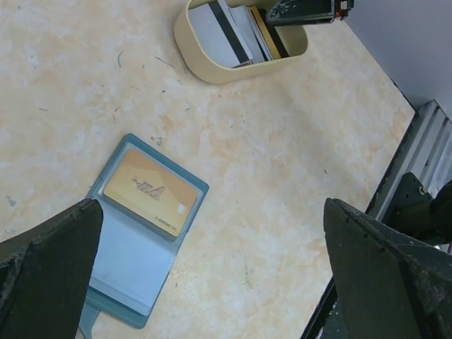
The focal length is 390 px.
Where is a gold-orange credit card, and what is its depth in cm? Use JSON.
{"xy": [144, 187], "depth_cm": 38.1}
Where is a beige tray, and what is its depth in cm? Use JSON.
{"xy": [213, 73], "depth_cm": 45.0}
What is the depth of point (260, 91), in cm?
51.8
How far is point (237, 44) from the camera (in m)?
0.464
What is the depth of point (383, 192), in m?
0.587
